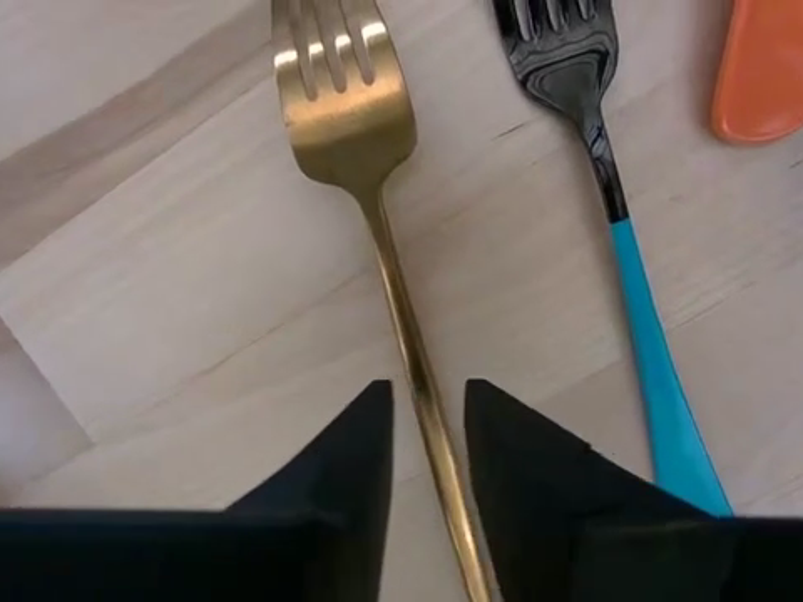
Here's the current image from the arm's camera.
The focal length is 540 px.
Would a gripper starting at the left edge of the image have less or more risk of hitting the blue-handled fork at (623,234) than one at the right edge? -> less
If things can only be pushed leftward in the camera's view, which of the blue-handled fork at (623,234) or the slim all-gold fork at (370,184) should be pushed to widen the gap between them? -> the slim all-gold fork
